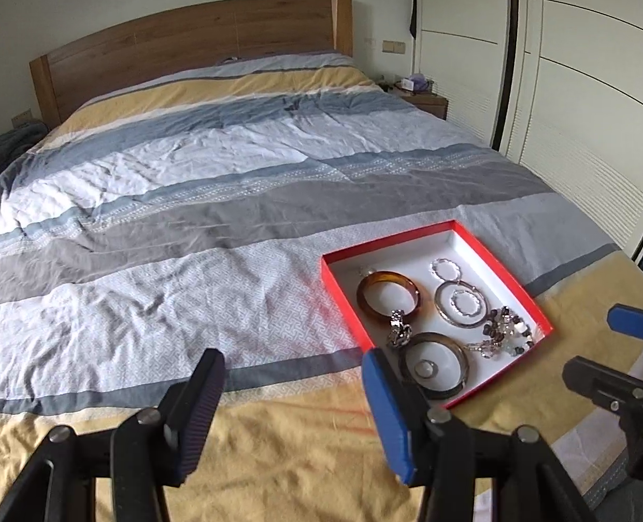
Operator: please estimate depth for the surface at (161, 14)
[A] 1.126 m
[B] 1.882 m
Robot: A
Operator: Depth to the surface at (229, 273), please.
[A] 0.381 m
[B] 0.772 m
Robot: A
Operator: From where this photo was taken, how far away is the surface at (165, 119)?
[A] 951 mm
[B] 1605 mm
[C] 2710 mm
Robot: A
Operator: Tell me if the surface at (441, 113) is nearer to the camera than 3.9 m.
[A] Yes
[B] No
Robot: A
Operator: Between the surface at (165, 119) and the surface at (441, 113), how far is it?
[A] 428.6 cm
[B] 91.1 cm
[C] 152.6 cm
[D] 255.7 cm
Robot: C
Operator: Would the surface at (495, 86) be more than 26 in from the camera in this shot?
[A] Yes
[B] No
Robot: A
